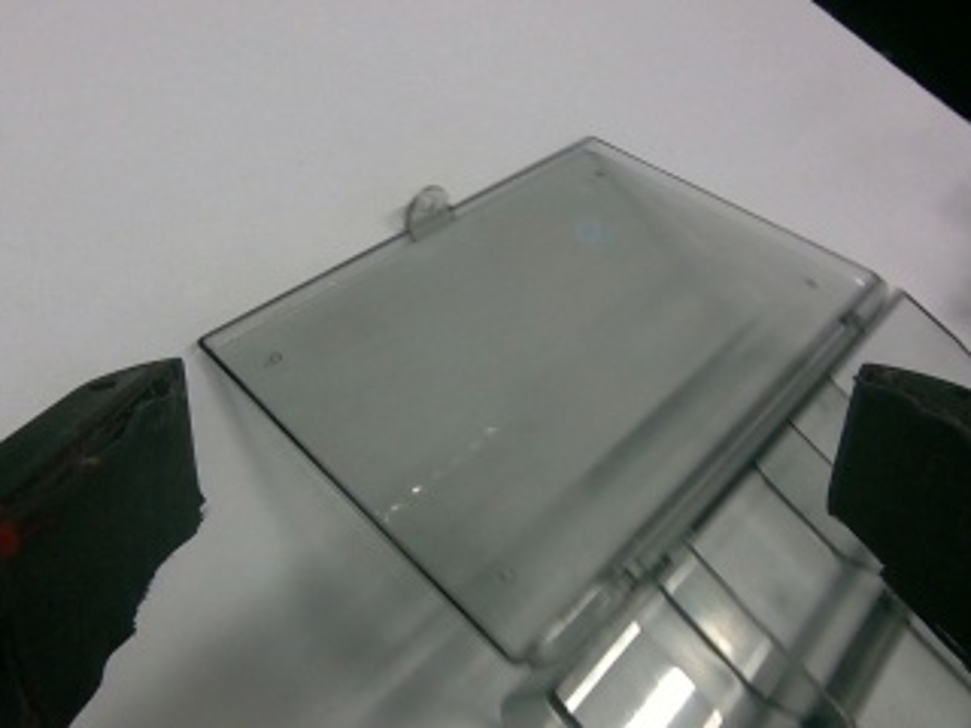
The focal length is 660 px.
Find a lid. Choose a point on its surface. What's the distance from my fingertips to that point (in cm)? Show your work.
Where the fingertips would meet: at (508, 408), depth ≈ 11.4 cm
Lid: at (517, 374), depth ≈ 21.5 cm
Ahead = object depth − fingertip depth = 21.5 − 11.4 = 10.1 cm
Right of the fingertips ≈ 1.2 cm
Down from the fingertips ≈ -0.4 cm
Straight-line distance = √(ahead² + right² + down²) = √(10.1² + 1.2² + (-0.4)²) = 10.2 cm
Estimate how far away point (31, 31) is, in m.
0.236
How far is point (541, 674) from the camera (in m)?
0.171
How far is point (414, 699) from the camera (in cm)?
16.1
